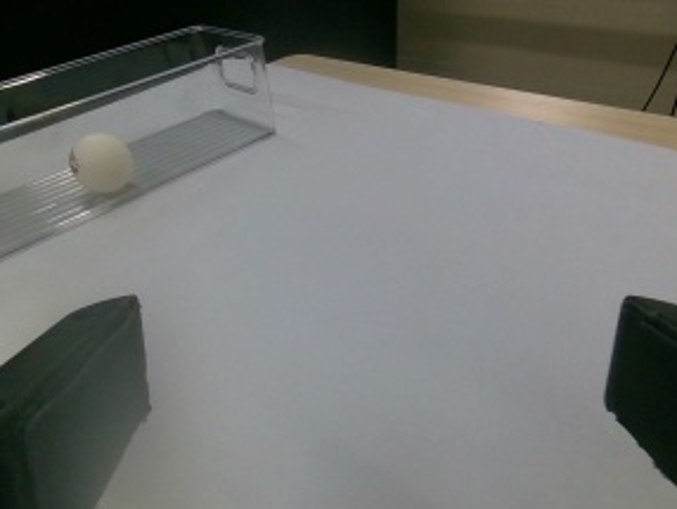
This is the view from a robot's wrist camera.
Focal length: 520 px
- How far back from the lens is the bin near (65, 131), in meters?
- Roughly 0.304 meters from the viewpoint.
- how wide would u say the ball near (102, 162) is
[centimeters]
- Somewhere near 3.8 centimeters.
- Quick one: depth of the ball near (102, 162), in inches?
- Around 12.9 inches.
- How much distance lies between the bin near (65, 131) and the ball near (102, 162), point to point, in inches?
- My estimate is 1.2 inches.
